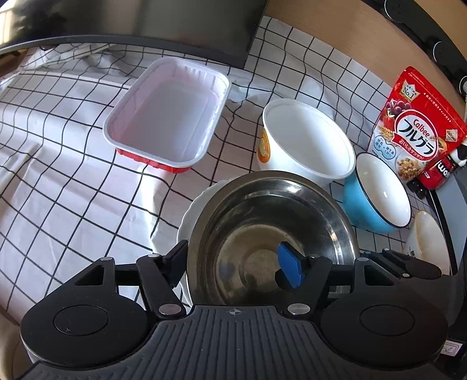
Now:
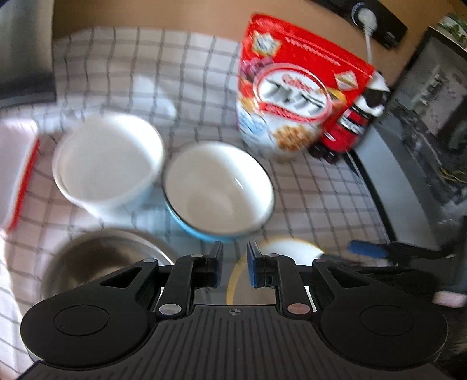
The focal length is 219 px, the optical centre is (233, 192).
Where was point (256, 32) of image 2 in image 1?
[406, 81]
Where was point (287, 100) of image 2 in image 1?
[412, 139]
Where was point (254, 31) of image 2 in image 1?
[405, 80]
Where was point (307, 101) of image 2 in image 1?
[424, 143]
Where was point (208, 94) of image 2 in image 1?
[352, 114]
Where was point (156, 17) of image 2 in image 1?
[331, 34]
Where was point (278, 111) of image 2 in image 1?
[406, 145]
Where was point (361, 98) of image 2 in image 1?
[455, 151]
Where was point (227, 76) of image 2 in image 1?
[367, 104]
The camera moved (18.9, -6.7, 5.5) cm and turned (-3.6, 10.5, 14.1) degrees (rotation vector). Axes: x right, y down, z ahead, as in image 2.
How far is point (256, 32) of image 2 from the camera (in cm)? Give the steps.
Same point in image 1: (406, 81)
Lens distortion: too large to triangulate
Estimated depth ≈ 27.3 cm
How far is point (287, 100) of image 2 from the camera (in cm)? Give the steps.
Same point in image 1: (412, 139)
Lens distortion: too large to triangulate
Estimated depth ≈ 34.4 cm
